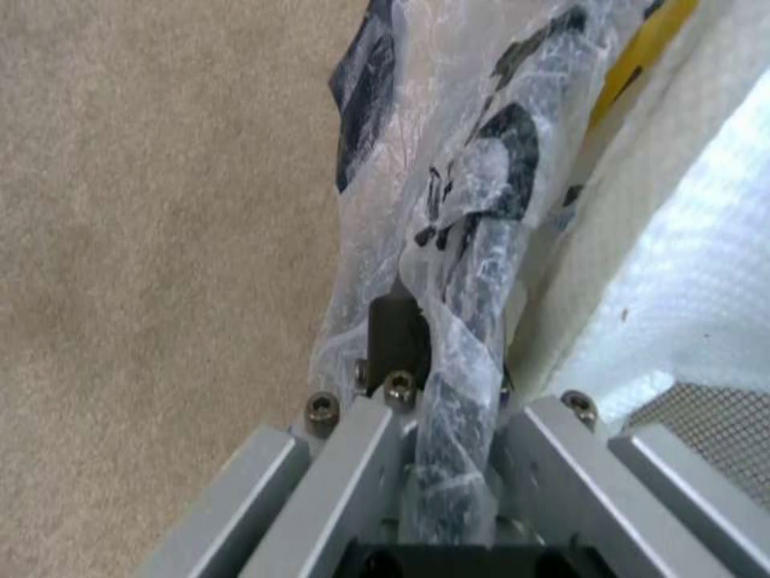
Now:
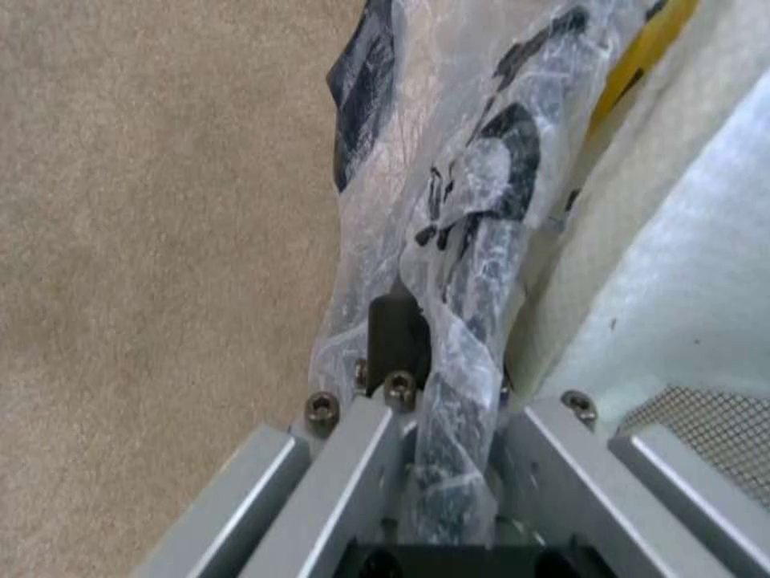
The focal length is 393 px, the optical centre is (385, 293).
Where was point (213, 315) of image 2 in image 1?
[225, 284]
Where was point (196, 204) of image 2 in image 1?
[198, 165]
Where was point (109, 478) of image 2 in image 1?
[127, 468]
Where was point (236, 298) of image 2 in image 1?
[248, 263]
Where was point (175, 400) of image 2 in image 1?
[190, 380]
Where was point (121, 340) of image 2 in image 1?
[129, 321]
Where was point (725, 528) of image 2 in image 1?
on the gripper
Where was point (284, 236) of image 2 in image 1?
[296, 190]
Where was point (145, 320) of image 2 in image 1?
[153, 297]
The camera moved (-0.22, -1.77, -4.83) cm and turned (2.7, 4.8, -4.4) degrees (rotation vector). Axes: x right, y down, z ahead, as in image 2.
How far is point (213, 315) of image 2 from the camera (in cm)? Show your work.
Match in image 1: (225, 284)
Lens distortion: small
Corrected for the turn = (225, 284) rotated by (-2.7, -4.8, 4.4) degrees = (186, 289)
Parallax in x = 186 - 213 = -27 px
Pixels from centre = 186 - 385 = -199 px
Depth = (focal length * move right - pixels from centre * move ahead) / parallax = (393 * (-0.22) - (-199) * (-4.83)) / (-27) = (-86.46 - 961.17) / (-27) = -1047.63 / (-27) = 38.8 cm
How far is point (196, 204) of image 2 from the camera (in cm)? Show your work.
Match in image 1: (198, 165)
Lens distortion: small, but non-square pixels can throw off triangulation
Depth by eye: about 39.2 cm
